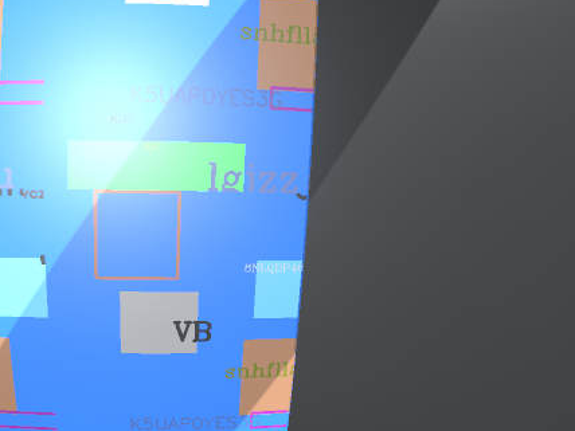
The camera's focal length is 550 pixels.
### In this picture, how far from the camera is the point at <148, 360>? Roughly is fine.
around 15 cm

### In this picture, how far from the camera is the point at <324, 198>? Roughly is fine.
around 25 cm

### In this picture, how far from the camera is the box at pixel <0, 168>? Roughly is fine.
around 13 cm

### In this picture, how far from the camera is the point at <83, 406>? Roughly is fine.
around 15 cm

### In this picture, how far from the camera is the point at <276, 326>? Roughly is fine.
around 16 cm

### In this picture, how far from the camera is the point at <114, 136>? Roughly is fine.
around 14 cm

